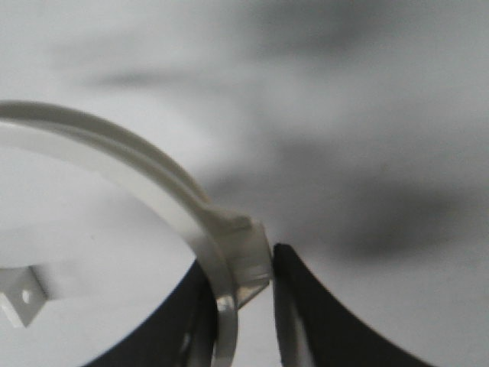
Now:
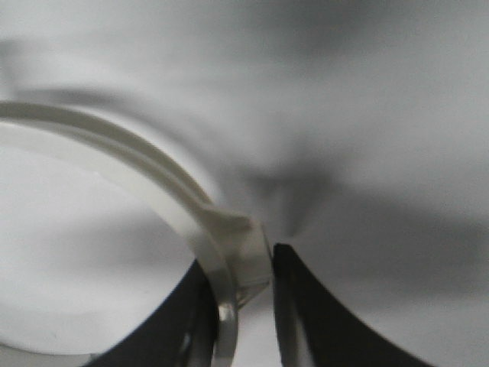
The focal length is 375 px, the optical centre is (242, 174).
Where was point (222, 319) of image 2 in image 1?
moved
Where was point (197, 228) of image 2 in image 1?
moved
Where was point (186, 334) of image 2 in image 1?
on the gripper
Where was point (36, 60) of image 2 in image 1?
out of view
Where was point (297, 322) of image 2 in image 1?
on the gripper
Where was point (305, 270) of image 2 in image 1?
on the gripper
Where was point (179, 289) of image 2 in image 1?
on the gripper
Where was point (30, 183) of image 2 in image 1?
out of view
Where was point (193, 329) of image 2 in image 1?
on the gripper
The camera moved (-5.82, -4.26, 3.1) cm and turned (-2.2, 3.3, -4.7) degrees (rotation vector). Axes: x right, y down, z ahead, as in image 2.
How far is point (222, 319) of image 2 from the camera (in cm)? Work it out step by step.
In image 1: it moved, so can't triangulate
Depth ≈ 9.9 cm
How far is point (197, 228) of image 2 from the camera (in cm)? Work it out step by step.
In image 1: it moved, so can't triangulate
Depth ≈ 8.9 cm
